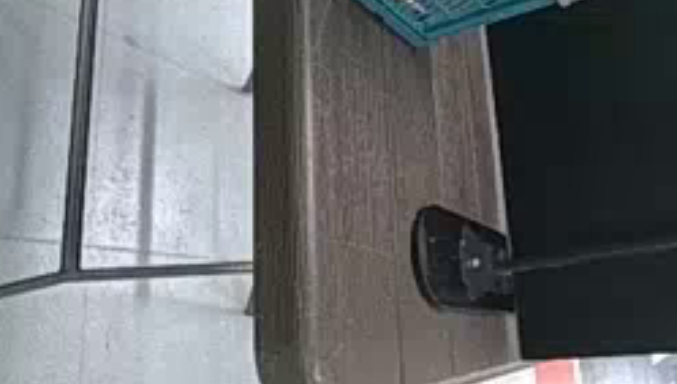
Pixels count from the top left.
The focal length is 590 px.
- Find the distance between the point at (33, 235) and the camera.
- 36.5 inches from the camera.
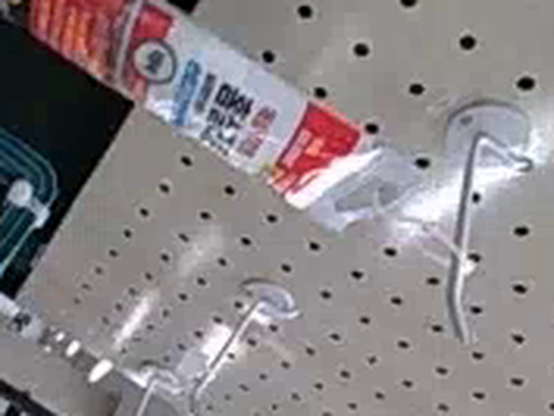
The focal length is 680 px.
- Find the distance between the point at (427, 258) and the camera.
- 14.9 inches from the camera.
